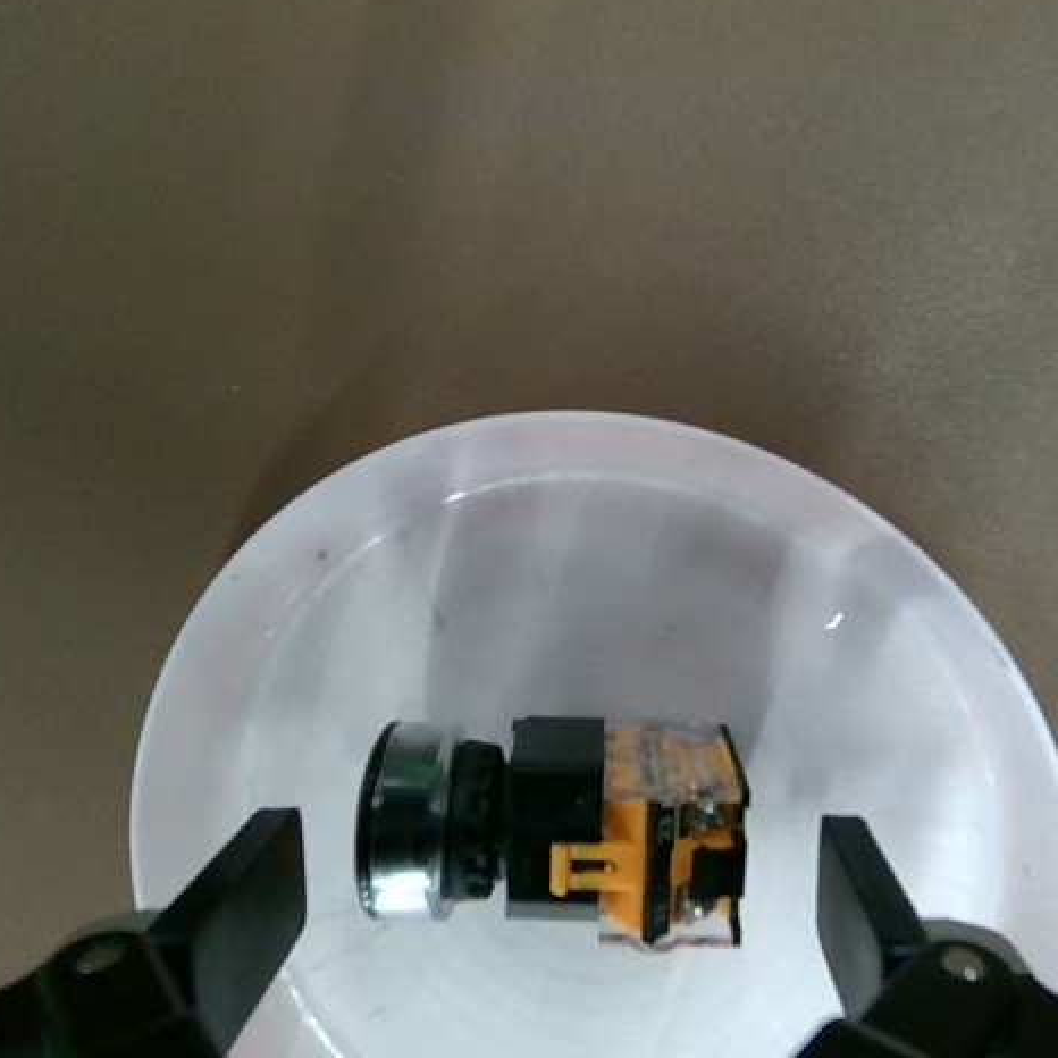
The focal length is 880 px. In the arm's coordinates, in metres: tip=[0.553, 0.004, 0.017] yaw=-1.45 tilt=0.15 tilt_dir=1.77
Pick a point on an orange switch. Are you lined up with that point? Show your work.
Orange switch: pixel (568, 854)
Going straight down, the gripper lands at: (569, 836)
Offset right in the picture: about 0.003 m
Offset up in the picture: about 0.004 m
Picture right, in the arm's axes = (cos(yaw), sin(yaw)) = (cos(-1.45), sin(-1.45)) = (0.121, -0.993)
Picture up, in the arm's axes = (-sin(yaw), cos(yaw)) = (0.993, 0.121)
Move = offset right * picture right + offset up * picture up = 0.003 * (0.121, -0.993) + 0.004 * (0.993, 0.121) = (0.004, -0.002) m
Goal = tip + move = (0.553, 0.004) + (0.004, -0.002) = (0.557, 0.002) m
Length of the move = sqrt(0.004^2 + (-0.002)^2) = 0.004 m
Lined up (within 0.02 m)? 0.004 < 0.02, so yes
